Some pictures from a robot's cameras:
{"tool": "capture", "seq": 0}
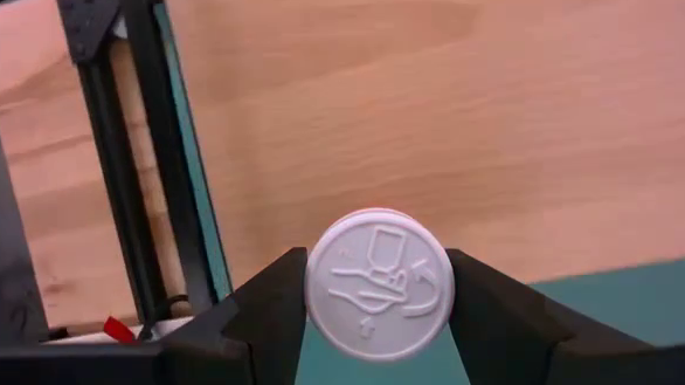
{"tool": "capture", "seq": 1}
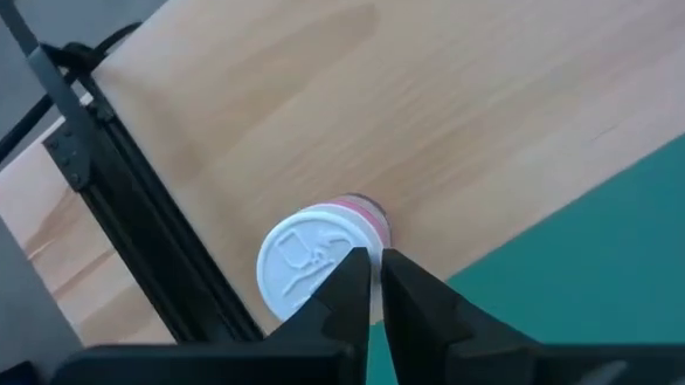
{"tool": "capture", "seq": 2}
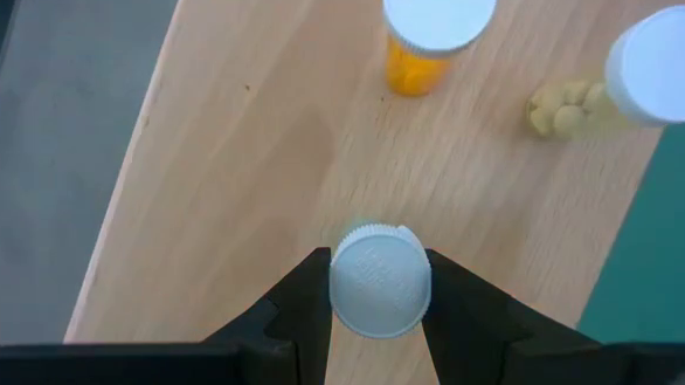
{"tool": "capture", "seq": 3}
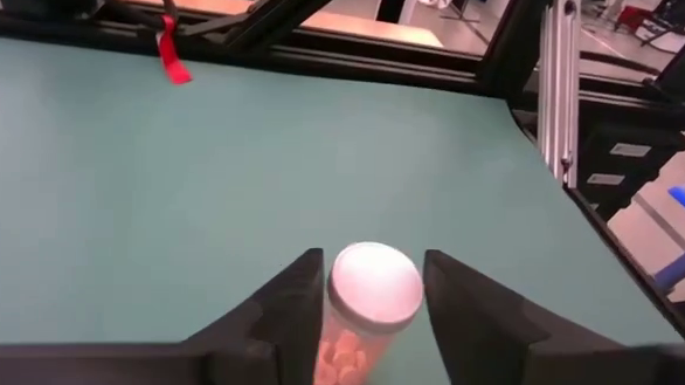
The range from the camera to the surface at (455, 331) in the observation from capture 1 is 6.1 centimeters.
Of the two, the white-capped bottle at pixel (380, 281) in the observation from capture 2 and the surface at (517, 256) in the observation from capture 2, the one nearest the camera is the white-capped bottle at pixel (380, 281) in the observation from capture 2.
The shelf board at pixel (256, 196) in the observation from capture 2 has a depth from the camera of 17.5 centimeters.
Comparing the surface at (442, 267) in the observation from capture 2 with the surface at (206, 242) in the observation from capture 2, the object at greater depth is the surface at (206, 242) in the observation from capture 2.
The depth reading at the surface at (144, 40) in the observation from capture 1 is 21.9 centimeters.
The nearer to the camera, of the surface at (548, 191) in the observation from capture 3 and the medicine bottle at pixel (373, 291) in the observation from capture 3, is the medicine bottle at pixel (373, 291) in the observation from capture 3.
